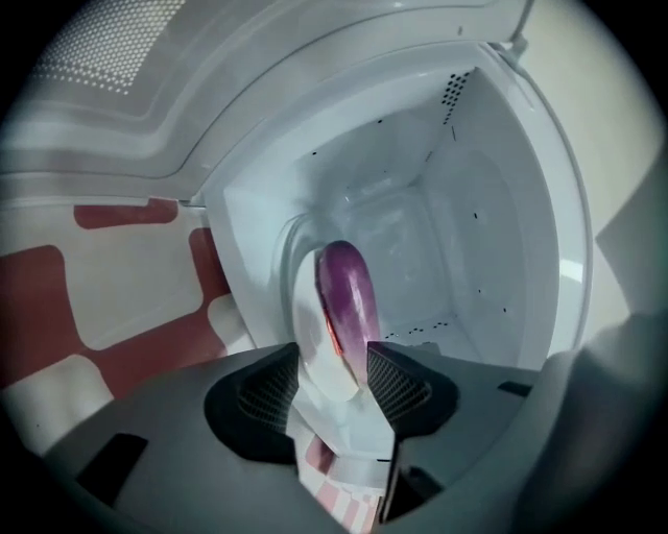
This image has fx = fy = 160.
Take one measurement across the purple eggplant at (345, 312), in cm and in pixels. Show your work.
Real size ≈ 4.0 cm
Edges: (327, 318), (375, 305)
Apparent size = sqrt((375 - 327)^2 + (318 - 305)^2) = 50 px
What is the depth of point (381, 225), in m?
0.30
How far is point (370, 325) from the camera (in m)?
0.12
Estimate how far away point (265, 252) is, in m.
0.11
